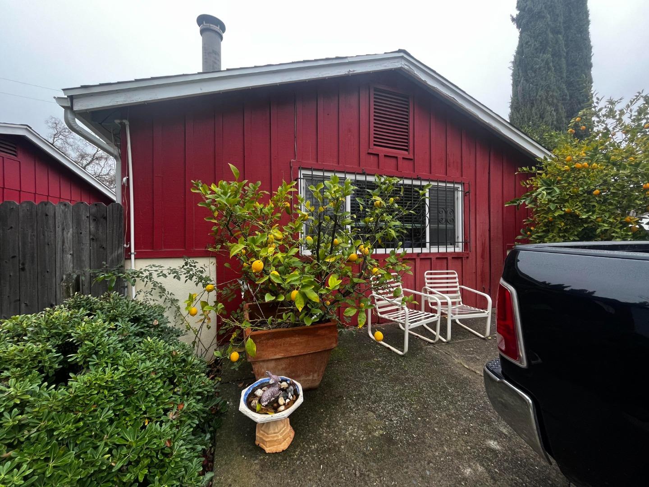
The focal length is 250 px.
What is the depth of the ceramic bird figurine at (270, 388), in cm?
146.1
